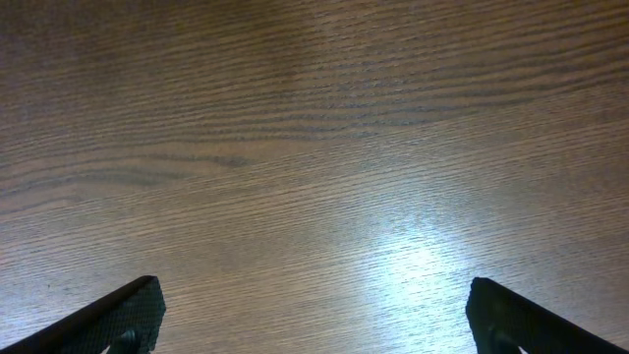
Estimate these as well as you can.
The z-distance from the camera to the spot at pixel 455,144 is 187 millimeters.
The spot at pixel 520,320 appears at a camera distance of 71 millimeters.
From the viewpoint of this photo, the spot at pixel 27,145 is 173 millimeters away.
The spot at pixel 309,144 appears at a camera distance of 182 millimeters.
